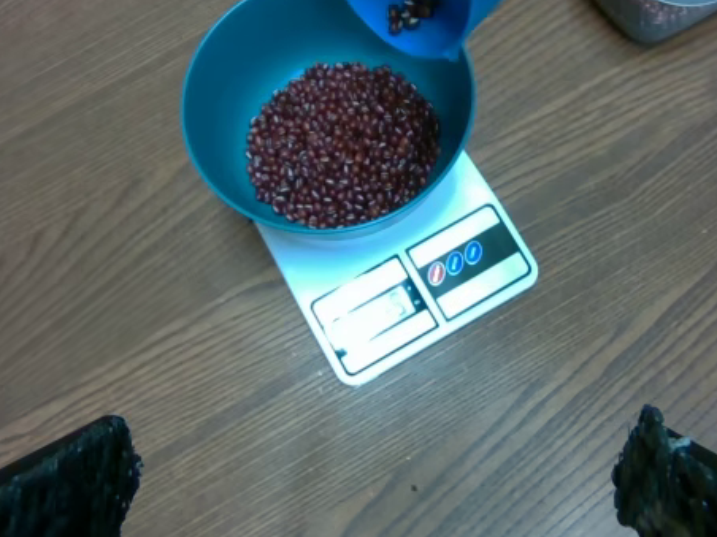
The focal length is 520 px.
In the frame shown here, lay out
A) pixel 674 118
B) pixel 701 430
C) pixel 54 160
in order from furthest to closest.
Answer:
pixel 54 160 > pixel 674 118 > pixel 701 430

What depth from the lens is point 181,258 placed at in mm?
384

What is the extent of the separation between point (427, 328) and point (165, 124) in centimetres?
26.3

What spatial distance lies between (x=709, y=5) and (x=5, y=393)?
554 mm

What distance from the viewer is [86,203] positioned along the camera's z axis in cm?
40.4

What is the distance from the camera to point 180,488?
0.341 m

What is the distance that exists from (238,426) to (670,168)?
35.5 cm

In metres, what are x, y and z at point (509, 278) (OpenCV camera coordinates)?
(0.101, 0.006, 0.339)

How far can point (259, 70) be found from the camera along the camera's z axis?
0.345m

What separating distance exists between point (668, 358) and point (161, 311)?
0.350 m

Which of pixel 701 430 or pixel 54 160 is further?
pixel 54 160

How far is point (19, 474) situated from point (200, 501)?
29.7 centimetres

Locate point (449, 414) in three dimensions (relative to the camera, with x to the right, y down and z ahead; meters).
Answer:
(0.060, 0.095, 0.334)

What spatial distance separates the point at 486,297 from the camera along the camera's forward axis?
338 millimetres

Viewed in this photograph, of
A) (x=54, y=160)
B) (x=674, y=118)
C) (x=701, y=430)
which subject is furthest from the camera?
(x=54, y=160)

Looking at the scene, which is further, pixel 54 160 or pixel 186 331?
pixel 54 160

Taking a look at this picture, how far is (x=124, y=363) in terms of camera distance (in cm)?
36.7

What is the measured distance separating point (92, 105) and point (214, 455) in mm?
295

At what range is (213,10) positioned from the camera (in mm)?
440

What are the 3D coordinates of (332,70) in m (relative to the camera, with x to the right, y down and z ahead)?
(-0.018, -0.136, 0.353)

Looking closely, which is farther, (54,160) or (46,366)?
(54,160)

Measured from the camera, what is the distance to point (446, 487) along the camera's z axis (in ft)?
1.061

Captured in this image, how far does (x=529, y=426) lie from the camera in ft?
1.073
